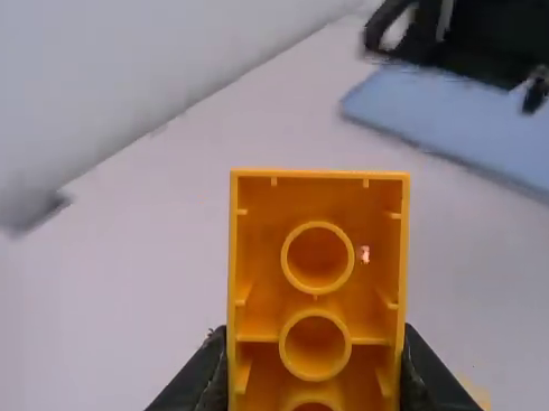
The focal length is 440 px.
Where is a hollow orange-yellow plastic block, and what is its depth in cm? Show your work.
Position in the image: (316, 305)
Opposite edges: (228, 312), (405, 316)
Size in the image = sqrt((405 - 228)^2 + (316 - 312)^2) = 177 px
True size ≈ 3.0 cm
Depth = focal length * true size / size in the image = 440 * 3.0 / 177 = 7.5 cm
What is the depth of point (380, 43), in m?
0.214
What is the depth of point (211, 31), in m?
0.646
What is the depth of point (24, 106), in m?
0.436
